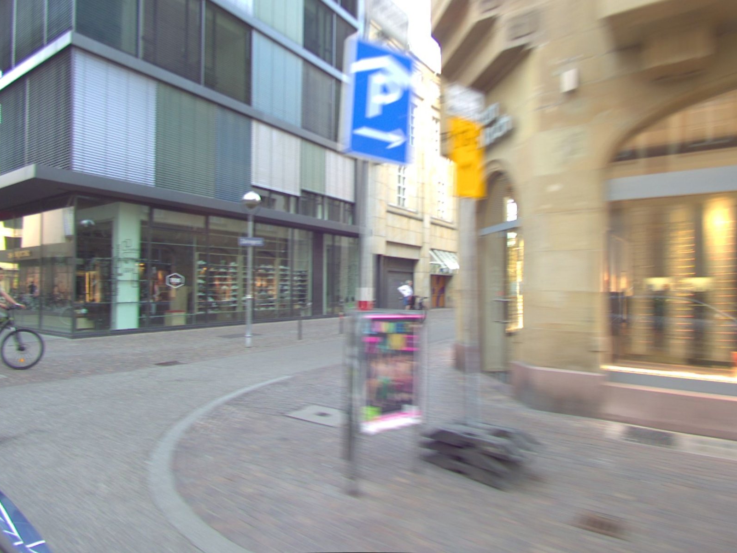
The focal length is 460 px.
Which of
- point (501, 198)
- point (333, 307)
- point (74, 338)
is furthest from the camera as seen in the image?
point (333, 307)

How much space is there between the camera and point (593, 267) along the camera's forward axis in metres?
5.10

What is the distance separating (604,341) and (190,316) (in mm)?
15478

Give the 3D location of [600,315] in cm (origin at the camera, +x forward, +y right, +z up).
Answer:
(501, 251, -41)

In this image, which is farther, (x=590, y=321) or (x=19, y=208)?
(x=19, y=208)

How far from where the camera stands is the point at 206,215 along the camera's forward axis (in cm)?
1525

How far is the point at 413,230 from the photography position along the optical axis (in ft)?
90.1

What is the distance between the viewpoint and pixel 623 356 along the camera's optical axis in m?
5.31

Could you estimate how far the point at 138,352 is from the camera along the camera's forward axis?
33.7 feet

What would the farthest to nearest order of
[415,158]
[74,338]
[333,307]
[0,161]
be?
[333,307] > [0,161] > [74,338] > [415,158]

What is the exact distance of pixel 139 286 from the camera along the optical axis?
13.7 metres

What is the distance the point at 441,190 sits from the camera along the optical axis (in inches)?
1231

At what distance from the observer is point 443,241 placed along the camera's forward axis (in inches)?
1220

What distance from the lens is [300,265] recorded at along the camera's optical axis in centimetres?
2022

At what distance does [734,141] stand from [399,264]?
20906mm

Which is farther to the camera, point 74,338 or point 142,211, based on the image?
point 142,211

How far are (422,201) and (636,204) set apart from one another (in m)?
23.4

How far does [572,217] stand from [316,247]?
15.5m

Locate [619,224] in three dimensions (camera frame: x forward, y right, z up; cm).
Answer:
(537, 291, 59)

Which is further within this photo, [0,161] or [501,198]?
[0,161]

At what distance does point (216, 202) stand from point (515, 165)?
11.1 m

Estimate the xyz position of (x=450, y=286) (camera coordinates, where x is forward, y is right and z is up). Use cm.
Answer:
(3295, 585, -72)

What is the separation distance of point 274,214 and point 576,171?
13.1 meters
